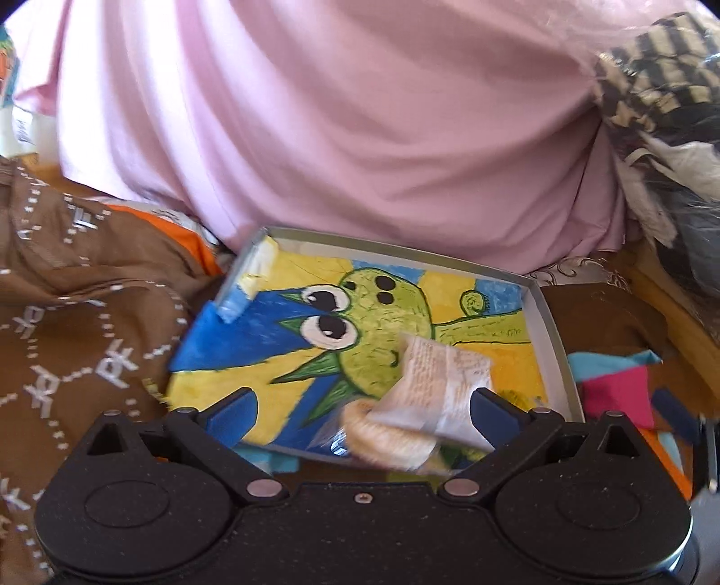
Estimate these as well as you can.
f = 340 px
Camera distance of the tray seen at (551, 333) (millimetres)?
342 mm
What depth does the camera see the cake packet seen at (431, 392) at (millimetres)?
238 mm
distance from camera to the point at (621, 329) (millimetres)?
322 mm
Report the depth value at the brown cloth seen at (90, 324). In millimetres, please.
198 mm
I'd like the distance from the camera to the point at (237, 207). In millimetres, please.
368 mm
So which is further, the point at (102, 296) or the point at (382, 134)?
the point at (382, 134)
From this vantage point, how far off is the point at (466, 33) (millimetres)?
299 mm
